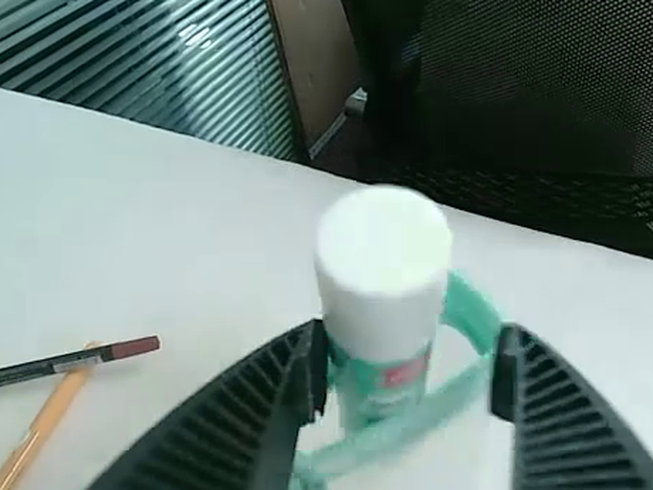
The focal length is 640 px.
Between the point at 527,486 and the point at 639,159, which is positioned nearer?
the point at 527,486

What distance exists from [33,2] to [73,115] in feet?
1.286

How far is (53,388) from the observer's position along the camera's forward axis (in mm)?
387

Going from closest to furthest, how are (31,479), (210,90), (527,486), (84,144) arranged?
(527,486) < (31,479) < (84,144) < (210,90)

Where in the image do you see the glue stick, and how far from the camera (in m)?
[383, 262], 0.119 m

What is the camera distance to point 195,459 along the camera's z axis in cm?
9.6

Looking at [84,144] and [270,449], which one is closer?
[270,449]

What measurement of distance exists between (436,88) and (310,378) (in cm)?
53.0

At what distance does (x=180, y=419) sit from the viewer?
0.104m

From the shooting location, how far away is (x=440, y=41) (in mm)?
562

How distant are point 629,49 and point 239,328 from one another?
0.359 meters

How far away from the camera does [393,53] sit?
0.615m

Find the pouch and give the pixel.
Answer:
[469,307]

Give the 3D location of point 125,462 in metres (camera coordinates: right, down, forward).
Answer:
(-0.029, 0.031, 0.094)

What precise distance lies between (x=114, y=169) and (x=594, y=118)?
0.407m

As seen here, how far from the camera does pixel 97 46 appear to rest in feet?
3.213

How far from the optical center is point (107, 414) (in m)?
0.374

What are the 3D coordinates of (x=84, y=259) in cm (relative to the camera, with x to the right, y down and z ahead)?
(-16.9, 1.0, 46.2)

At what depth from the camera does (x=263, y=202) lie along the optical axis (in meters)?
0.495
